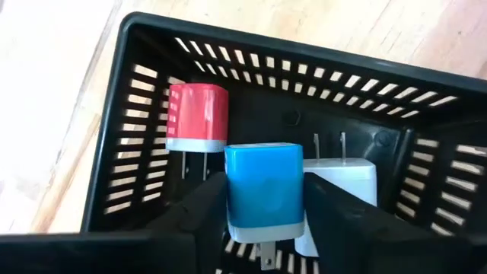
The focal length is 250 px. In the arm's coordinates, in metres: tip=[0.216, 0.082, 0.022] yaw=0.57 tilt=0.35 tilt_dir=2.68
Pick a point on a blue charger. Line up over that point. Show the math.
Blue charger: pixel (262, 189)
Going straight down, the gripper lands at: (268, 182)
Error right in the image ≈ -0.001 m
Error up in the image ≈ 0.001 m
Image right, in the arm's axes = (cos(yaw), sin(yaw)) = (cos(0.57), sin(0.57)) = (0.842, 0.540)
Image up, in the arm's axes = (-sin(yaw), cos(yaw)) = (-0.540, 0.842)
Move = error right · image right + error up · image up = -0.001 · (0.842, 0.540) + 0.001 · (-0.540, 0.842) = (-0.001, 0.000) m
New position = tip + move = (0.216, 0.082) + (-0.001, 0.000) = (0.215, 0.082) m
Distance to move = √((-0.001)² + 0.000²) = 0.001 m
Lined up before the move (within 0.02 m)? 0.001 < 0.02, so yes
